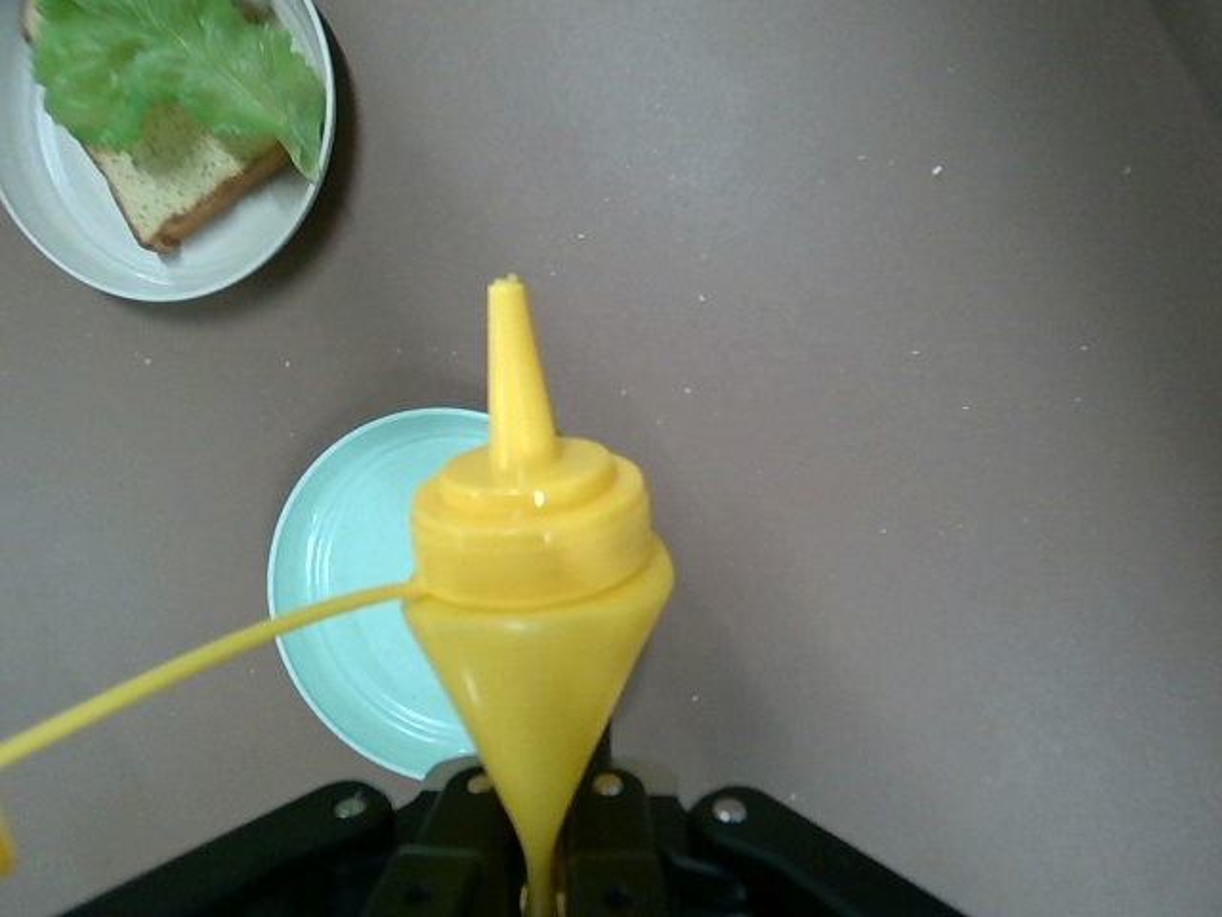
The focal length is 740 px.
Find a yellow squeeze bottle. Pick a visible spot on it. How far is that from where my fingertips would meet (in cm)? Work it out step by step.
Where the fingertips would meet: at (567, 730), depth ≈ 16.4 cm
Yellow squeeze bottle: at (545, 577), depth ≈ 10.7 cm
Ahead = object depth - fingertip depth = 10.7 - 16.4 = -5.7 cm
Right of the fingertips ≈ 0.1 cm
Down from the fingertips ≈ -4.3 cm
Straight-line distance = sqrt(ahead^2 + right^2 + down^2) = sqrt((-5.7)^2 + 0.1^2 + (-4.3)^2) = 7.1 cm
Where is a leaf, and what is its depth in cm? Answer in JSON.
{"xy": [111, 58], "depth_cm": 36.0}
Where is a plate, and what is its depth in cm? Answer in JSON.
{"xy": [52, 190], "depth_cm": 40.0}
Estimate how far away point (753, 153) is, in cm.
36.3
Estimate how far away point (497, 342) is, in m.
0.119
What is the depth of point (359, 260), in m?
0.394
